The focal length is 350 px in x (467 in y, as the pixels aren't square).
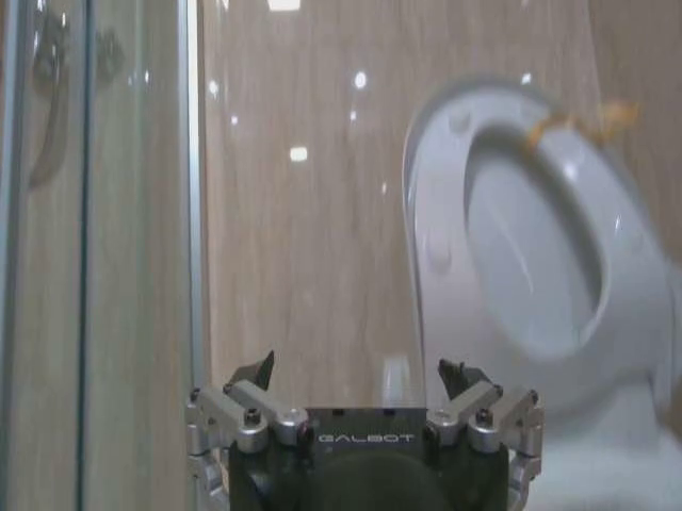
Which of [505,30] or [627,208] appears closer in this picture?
[627,208]

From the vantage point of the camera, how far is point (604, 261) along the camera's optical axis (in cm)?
50.8

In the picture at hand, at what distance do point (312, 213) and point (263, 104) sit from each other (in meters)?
0.260

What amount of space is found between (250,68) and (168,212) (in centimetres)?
36.5

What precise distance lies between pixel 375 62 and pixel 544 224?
55.9 centimetres

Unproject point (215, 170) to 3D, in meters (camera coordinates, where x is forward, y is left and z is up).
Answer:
(0.872, 0.324, 0.179)

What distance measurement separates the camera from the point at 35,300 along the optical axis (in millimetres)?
762

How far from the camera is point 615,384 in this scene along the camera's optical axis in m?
0.487

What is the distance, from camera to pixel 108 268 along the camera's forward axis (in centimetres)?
75.5

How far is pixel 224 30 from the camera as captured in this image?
93.1 cm

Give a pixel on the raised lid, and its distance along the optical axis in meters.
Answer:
(532,257), 0.576 meters

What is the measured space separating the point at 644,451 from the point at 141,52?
1053mm

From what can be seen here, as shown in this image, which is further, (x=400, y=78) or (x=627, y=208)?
(x=400, y=78)

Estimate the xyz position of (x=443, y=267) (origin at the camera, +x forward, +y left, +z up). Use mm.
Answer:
(491, -141, -3)

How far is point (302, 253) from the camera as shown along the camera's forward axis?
0.844 meters

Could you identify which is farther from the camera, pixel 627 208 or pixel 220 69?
pixel 220 69

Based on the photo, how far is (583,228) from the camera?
54.0 cm

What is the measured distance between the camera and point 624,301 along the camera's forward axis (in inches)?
19.28
